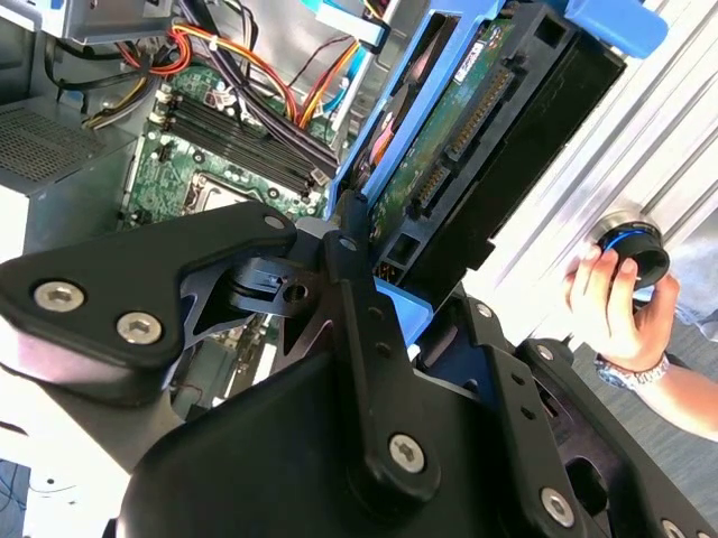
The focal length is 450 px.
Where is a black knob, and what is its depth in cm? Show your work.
Pixel: (636, 240)
Endpoints: (618, 226), (662, 277)
Size in the image = sqrt((662 - 618)^2 + (277 - 226)^2) = 67 px
True size ≈ 6.1 cm
Distance = focal length * true size / size in the image = 450 * 6.1 / 67 = 41.0 cm
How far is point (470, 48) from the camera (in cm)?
11.9
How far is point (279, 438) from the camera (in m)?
0.07
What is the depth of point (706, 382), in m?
0.60
